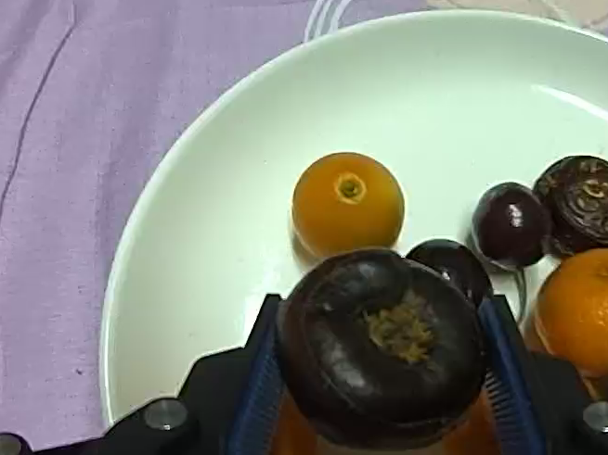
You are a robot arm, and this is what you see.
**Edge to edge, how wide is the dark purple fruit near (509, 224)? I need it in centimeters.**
2.5 cm

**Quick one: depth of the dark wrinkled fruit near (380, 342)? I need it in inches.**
4.0 in

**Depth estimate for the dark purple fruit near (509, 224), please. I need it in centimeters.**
17.6 cm

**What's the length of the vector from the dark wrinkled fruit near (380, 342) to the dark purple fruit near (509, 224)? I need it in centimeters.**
8.7 cm

